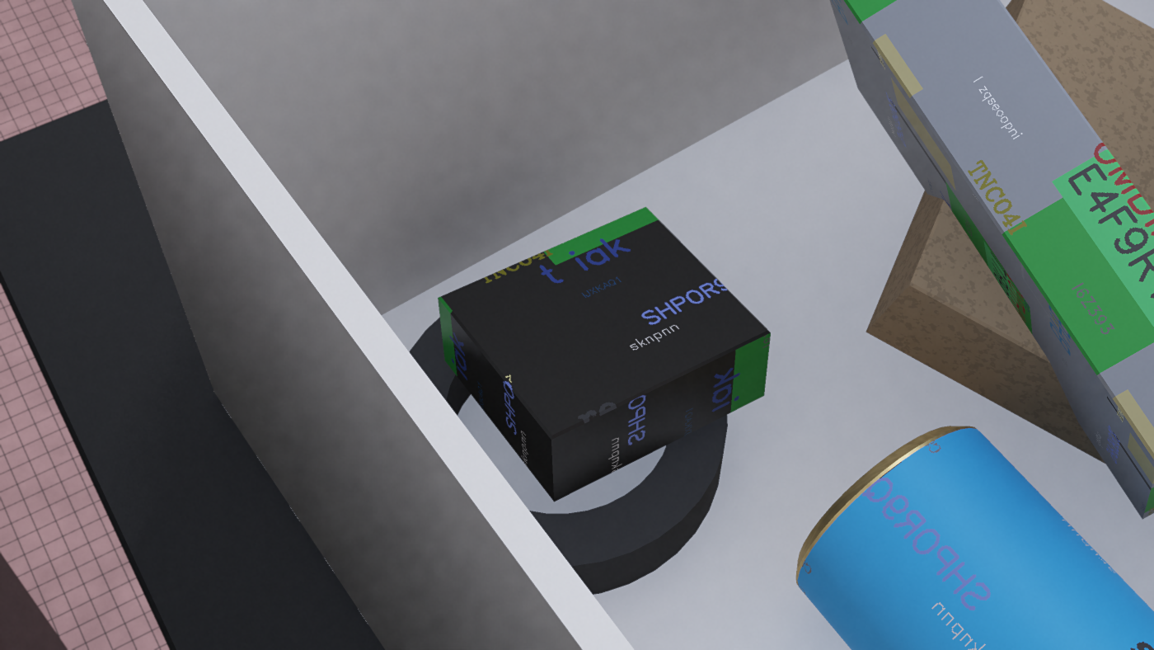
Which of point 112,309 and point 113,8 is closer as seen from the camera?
point 113,8

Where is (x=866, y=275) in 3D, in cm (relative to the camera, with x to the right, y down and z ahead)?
(10.8, -1.8, 58.4)

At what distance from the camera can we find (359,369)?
0.317 meters

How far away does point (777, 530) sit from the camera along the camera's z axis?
52.5 cm

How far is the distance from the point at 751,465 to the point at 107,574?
3.792ft

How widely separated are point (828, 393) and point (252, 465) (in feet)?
0.669

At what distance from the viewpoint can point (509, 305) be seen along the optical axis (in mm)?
502

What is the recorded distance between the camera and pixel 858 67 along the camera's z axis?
0.508 m

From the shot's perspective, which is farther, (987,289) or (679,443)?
(679,443)

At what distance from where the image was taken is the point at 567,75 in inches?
21.15

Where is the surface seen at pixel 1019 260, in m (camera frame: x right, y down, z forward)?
(0.118, -0.017, 0.417)

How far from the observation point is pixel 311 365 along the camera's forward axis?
0.364 m

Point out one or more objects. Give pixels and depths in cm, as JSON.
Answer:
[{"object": "box", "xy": [602, 350], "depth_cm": 48.8}]

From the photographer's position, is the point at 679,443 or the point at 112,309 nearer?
the point at 679,443

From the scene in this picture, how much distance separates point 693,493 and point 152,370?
20.4 cm

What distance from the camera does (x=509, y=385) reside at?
0.479 metres

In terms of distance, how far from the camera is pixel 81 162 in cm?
62.2

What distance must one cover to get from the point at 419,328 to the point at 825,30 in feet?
0.657
